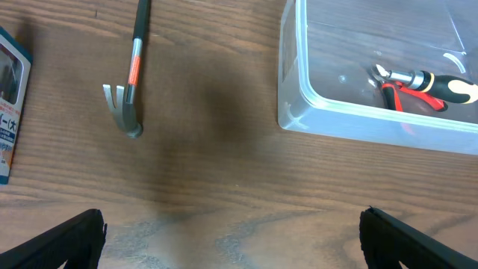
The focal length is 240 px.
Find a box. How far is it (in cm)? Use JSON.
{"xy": [344, 36], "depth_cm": 33.4}
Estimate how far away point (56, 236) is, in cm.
7.0
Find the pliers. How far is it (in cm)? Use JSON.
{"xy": [390, 86], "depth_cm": 29.5}
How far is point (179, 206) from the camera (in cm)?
23.6
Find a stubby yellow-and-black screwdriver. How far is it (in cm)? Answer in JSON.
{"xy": [449, 88], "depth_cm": 28.8}
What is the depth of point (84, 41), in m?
0.27
